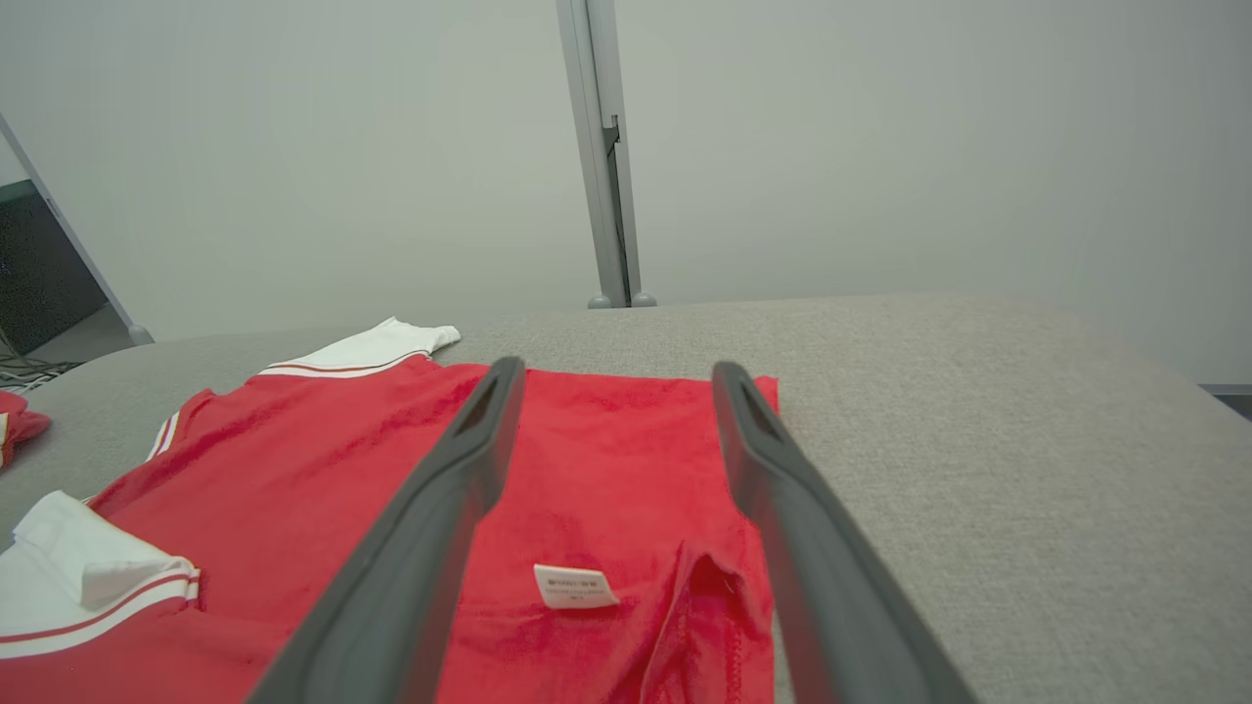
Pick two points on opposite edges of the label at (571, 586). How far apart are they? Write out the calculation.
Real size ≈ 2.6 cm
Endpoints: (538, 586), (609, 586)
Size in pixels = 609 - 538 = 71 px
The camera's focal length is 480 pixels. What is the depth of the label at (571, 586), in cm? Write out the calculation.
Distance = focal length * real size / size in pixels = 480 * 2.6 / 71 = 17.6 cm
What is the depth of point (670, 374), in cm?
33.3
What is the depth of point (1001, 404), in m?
0.28
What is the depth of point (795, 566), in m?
0.07
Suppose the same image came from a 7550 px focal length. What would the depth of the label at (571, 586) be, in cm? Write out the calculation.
Distance = focal length * real size / size in pixels = 7550 * 2.6 / 71 = 276.5 cm
